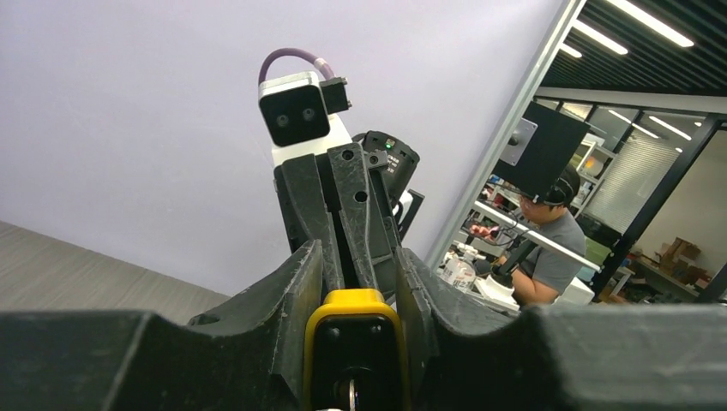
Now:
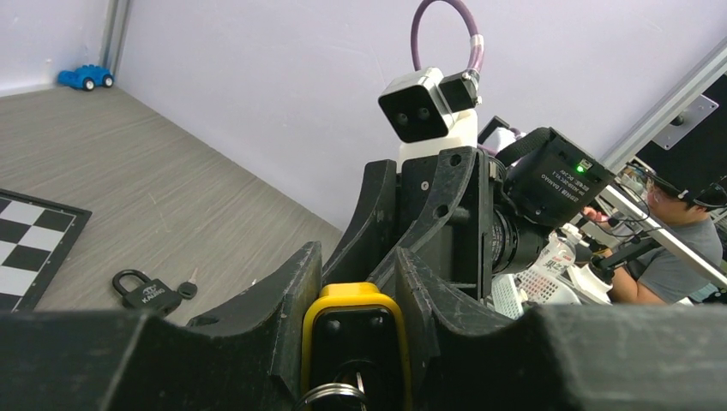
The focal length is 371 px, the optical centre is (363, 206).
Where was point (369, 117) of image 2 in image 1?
[255, 187]
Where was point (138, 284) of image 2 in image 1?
out of view
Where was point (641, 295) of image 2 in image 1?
[538, 289]
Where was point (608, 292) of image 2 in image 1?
[512, 294]
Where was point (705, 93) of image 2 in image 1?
[524, 117]
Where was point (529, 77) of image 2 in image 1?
[390, 126]
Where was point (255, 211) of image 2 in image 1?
[151, 306]
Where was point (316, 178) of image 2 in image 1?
[214, 256]
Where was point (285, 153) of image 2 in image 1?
[175, 238]
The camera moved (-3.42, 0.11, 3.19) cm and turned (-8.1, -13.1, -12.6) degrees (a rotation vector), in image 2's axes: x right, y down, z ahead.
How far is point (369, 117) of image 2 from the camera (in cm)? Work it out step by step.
Same point in image 1: (255, 187)
Lens distortion: small
With the camera's turn undone = (255, 187) rotated by (8.1, 13.1, 12.6) degrees = (353, 122)
Shift in x = 353 - 369 = -16 px
Pixels from centre = 353 - 363 = -10 px
Depth = (focal length * move right - pixels from centre * move ahead) / shift = (371 * (-3.42) - (-10) * 3.19) / (-16) = (-1268.82 - (-31.9)) / (-16) = -1236.92 / (-16) = 77.3 cm
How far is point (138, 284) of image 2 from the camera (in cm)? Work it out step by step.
Same point in image 1: out of view, so can't triangulate
Estimated depth ≈ 51.6 cm
